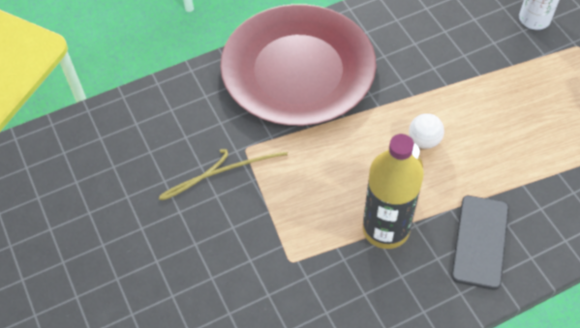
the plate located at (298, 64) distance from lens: 4.2 feet.
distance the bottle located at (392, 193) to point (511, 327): 3.9 feet.
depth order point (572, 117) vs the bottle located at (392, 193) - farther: Point (572, 117).
